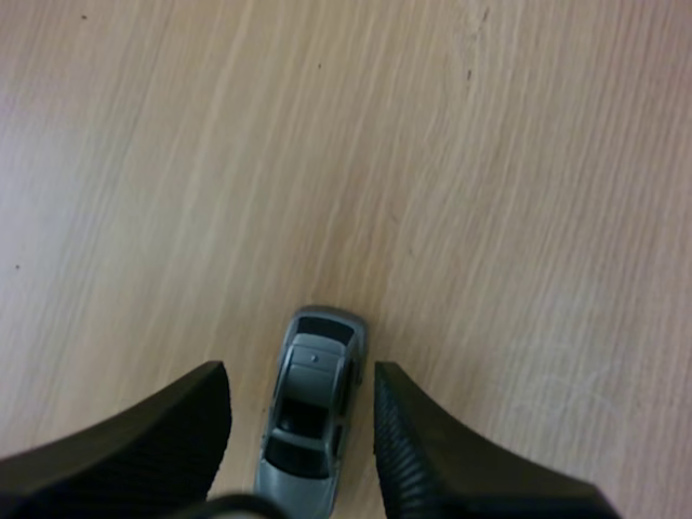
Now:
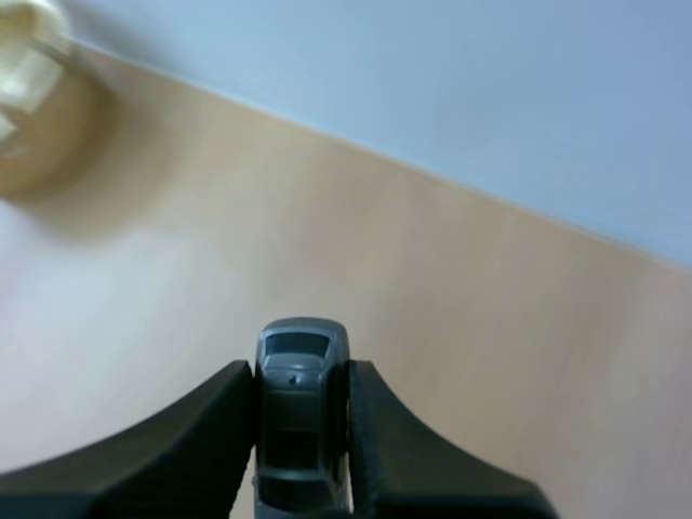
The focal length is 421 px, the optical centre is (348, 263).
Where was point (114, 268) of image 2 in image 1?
out of view
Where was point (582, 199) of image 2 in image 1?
out of view
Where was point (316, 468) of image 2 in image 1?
moved
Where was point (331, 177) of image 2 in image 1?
out of view
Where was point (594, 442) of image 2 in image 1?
[429, 71]
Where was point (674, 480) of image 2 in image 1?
[519, 82]
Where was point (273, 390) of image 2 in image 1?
on the gripper
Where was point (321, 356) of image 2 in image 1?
moved
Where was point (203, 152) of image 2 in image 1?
out of view
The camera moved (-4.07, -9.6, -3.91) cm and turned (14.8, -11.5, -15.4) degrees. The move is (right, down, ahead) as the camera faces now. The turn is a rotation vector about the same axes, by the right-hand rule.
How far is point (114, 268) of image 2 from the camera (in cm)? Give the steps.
Same point in image 1: out of view, so can't triangulate
Estimated depth ≈ 28.8 cm
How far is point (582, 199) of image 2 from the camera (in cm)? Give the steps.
Same point in image 1: out of view, so can't triangulate
Estimated depth ≈ 19.9 cm
